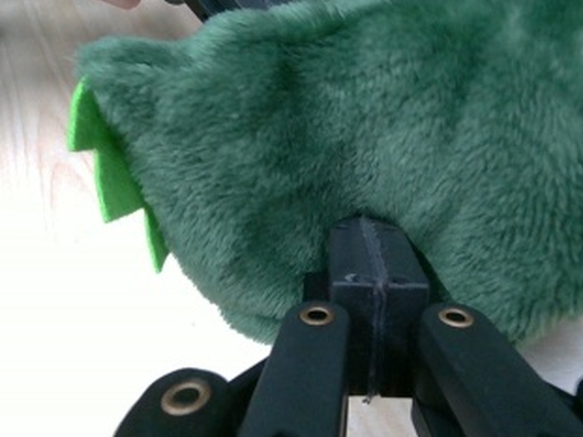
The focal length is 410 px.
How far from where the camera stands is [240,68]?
0.284ft

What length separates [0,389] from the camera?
14.5 cm

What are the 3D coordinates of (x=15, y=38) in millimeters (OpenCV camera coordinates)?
(-165, -108, 257)

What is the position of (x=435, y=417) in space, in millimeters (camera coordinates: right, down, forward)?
(24, 33, 66)

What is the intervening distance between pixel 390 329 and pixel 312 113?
0.054 m

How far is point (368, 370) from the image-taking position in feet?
0.253

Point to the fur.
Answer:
(450, 135)

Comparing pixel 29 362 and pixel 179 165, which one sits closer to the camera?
pixel 179 165

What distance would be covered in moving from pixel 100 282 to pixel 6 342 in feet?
0.124

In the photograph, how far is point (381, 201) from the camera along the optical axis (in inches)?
3.58

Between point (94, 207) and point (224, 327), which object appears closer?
point (224, 327)

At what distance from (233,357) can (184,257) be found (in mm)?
54

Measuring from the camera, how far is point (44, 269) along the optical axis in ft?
0.544

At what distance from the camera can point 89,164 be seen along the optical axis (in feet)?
0.619

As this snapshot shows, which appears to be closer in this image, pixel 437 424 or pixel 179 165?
pixel 437 424

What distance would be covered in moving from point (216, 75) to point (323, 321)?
0.052 m

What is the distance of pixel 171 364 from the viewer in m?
0.135

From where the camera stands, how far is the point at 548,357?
11.0cm
